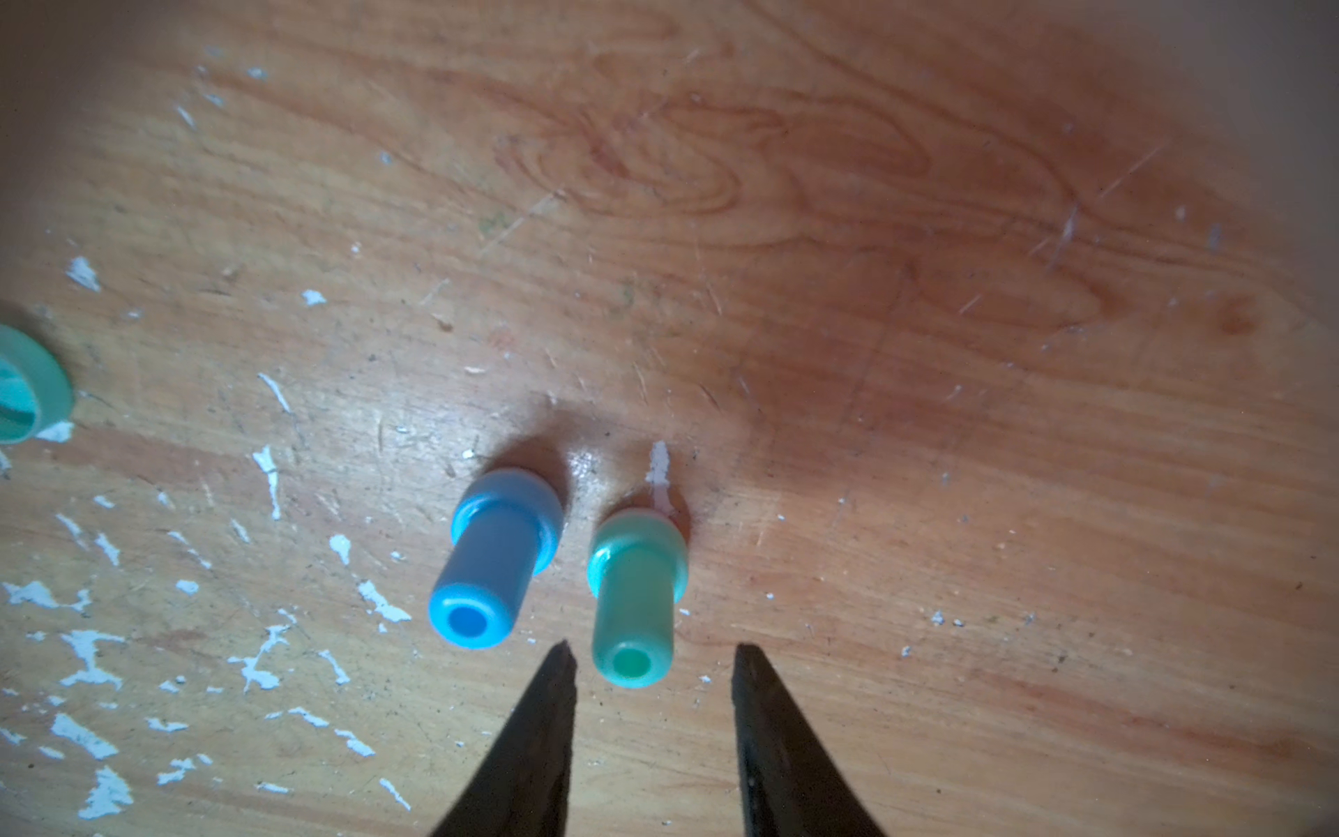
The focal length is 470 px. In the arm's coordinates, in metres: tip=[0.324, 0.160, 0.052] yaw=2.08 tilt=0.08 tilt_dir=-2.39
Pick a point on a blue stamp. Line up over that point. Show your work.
Blue stamp: at (500, 565)
Spot straight below the gripper: (659, 661)
Error right in the image ≈ -0.032 m
Error up in the image ≈ 0.018 m
Image right, in the arm's axes = (cos(yaw), sin(yaw)) = (cos(2.08), sin(2.08)) = (-0.487, 0.873)
Image up, in the arm's axes = (-sin(yaw), cos(yaw)) = (-0.873, -0.487)
Move = error right · image right + error up · image up = -0.032 · (-0.487, 0.873) + 0.018 · (-0.873, -0.487) = (0.000, -0.037) m
Target = tip + move = (0.324, 0.160) + (0.000, -0.037) = (0.324, 0.123) m
Distance to move = √(0.000² + (-0.037)²) = 0.037 m
Lined up to begin with (within 0.02 m)? 0.037 ≥ 0.02, so no
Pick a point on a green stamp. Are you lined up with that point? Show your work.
Green stamp: at (637, 600)
Spot straight below the gripper: (659, 661)
Error right in the image ≈ -0.005 m
Error up in the image ≈ 0.007 m
Image right, in the arm's axes = (cos(yaw), sin(yaw)) = (cos(2.08), sin(2.08)) = (-0.487, 0.873)
Image up, in the arm's axes = (-sin(yaw), cos(yaw)) = (-0.873, -0.487)
Move = error right · image right + error up · image up = -0.005 · (-0.487, 0.873) + 0.007 · (-0.873, -0.487) = (-0.004, -0.008) m
Target = tip + move = (0.324, 0.160) + (-0.004, -0.008) = (0.320, 0.152) m
Distance to move = √((-0.004)² + (-0.008)²) = 0.009 m
Lined up (within 0.02 m)? 0.009 < 0.02, so yes
